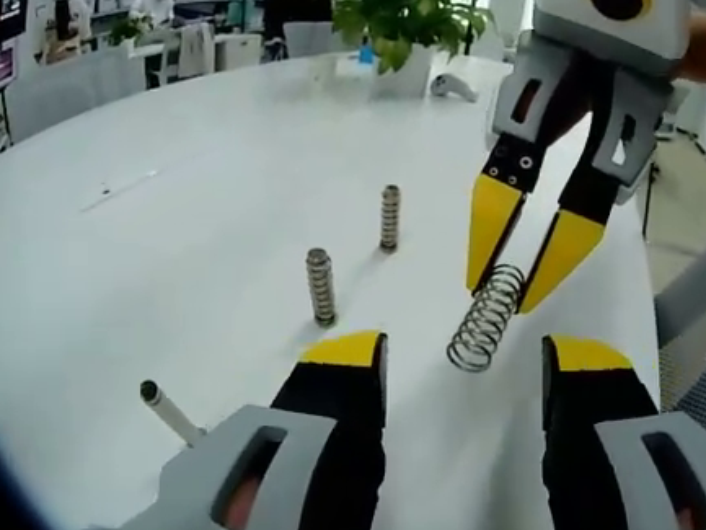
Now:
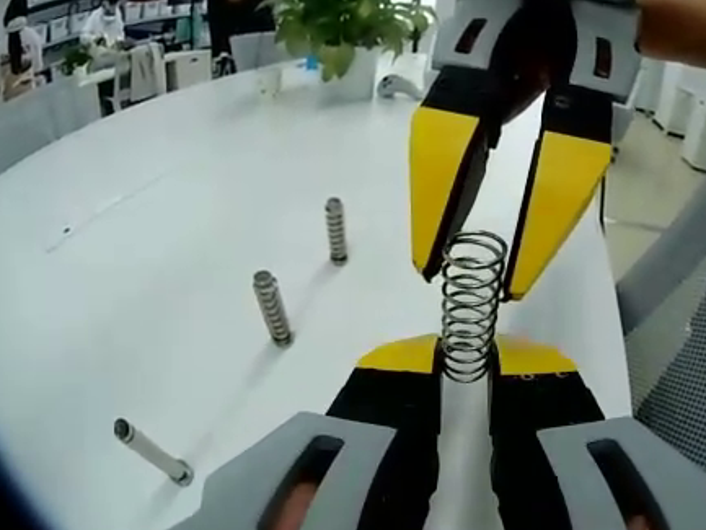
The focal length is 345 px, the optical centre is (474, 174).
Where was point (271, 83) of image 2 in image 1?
[324, 72]
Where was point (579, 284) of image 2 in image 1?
[621, 293]
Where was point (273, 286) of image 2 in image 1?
[326, 264]
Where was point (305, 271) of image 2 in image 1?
[357, 255]
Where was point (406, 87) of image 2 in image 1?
[459, 87]
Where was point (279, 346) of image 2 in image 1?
[321, 326]
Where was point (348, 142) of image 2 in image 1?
[401, 135]
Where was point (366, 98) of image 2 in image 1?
[419, 94]
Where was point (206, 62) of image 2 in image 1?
[255, 47]
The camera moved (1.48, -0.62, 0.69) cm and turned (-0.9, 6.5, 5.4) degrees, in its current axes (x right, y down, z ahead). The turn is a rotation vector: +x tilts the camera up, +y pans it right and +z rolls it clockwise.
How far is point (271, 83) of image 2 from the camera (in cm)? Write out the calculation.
Same point in image 1: (324, 72)
Lens distortion: too large to triangulate
Estimated depth ≈ 67.1 cm
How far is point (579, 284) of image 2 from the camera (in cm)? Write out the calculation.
Same point in image 1: (621, 293)
Lens distortion: too large to triangulate
Estimated depth ≈ 27.4 cm
